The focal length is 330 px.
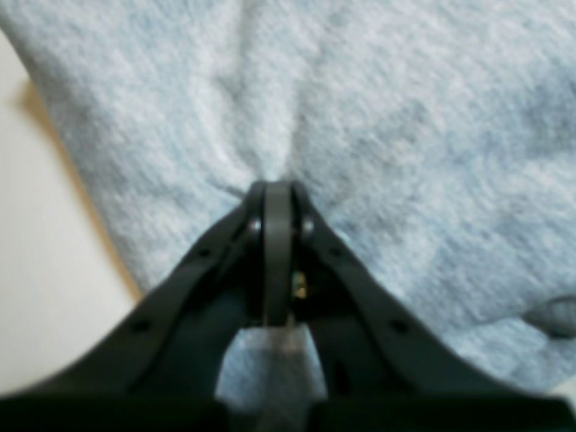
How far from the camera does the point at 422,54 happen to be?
0.453ft

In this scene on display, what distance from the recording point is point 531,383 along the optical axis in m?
0.131

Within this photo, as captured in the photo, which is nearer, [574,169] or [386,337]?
[386,337]

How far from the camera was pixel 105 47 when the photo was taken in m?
0.134

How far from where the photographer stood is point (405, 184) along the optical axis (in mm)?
133

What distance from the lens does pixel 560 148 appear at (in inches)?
5.50

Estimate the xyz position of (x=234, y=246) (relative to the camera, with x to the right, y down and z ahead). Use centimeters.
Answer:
(-1.5, 0.8, 9.2)

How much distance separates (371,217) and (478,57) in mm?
78

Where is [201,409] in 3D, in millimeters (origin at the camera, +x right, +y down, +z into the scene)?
(-11, 24, 40)

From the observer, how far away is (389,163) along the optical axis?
0.135 metres

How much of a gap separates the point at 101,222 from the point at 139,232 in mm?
21

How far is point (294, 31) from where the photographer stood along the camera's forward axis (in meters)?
0.141

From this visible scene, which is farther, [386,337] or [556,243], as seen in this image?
[556,243]

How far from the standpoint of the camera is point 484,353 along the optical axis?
0.132 metres

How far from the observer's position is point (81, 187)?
13.8cm

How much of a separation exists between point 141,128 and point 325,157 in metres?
0.075

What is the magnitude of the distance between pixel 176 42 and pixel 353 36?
7.5 cm

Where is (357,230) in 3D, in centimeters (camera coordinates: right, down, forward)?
(2.8, 0.6, 13.4)

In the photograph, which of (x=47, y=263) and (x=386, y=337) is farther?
(x=47, y=263)

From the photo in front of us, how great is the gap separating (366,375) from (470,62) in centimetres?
13.1

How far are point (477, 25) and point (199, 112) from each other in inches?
4.75
